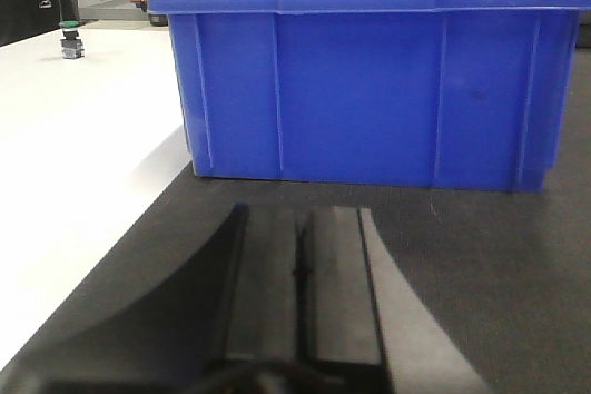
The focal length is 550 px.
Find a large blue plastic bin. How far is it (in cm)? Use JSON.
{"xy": [380, 71], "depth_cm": 44.3}
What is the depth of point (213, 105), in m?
0.481
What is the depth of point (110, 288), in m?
0.364
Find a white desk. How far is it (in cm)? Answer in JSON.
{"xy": [47, 149], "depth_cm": 63.9}
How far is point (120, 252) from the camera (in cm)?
40.8
